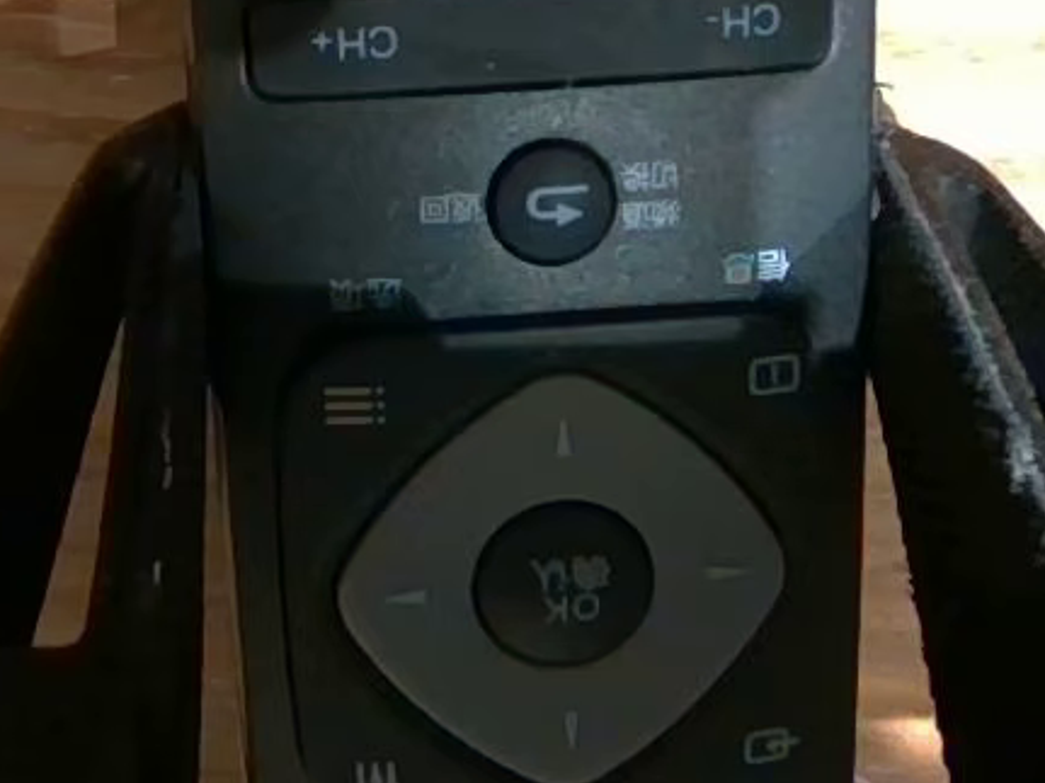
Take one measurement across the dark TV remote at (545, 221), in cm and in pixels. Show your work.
Actual span ~ 3.5 cm
Endpoints: (209, 221), (866, 221)
Span in the image = 866 - 209 = 657 px
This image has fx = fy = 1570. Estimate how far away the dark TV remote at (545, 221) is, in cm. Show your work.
Distance from the camera = focal length * actual span / span in the image = 1570 * 3.5 / 657 = 8.4 cm
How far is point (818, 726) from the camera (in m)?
0.087
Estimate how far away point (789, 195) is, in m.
0.082
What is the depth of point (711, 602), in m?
0.085
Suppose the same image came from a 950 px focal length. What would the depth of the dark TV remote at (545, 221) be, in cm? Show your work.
Distance from the camera = focal length * actual span / span in the image = 950 * 3.5 / 657 = 5.1 cm
